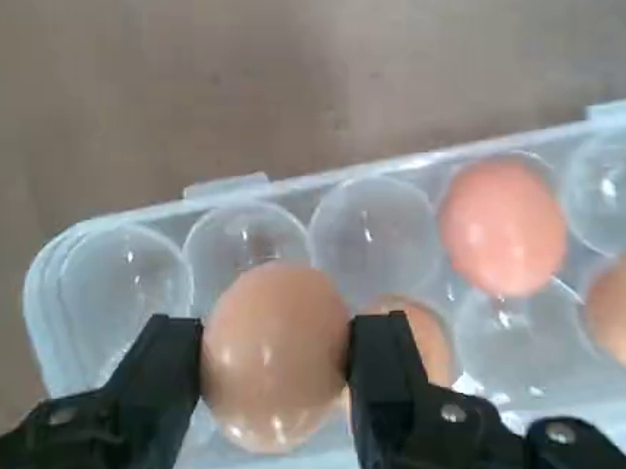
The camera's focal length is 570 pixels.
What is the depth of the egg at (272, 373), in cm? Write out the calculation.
Real span ~ 4.3 cm
Opposite edges: (267, 454), (280, 261)
Span in the image = sqrt((280 - 267)**2 + (454 - 261)**2) = 193 px
Depth = focal length * real span / span in the image = 570 * 4.3 / 193 = 12.7 cm
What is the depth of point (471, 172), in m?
0.20
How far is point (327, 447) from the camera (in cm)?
22.6
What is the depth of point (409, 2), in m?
0.22
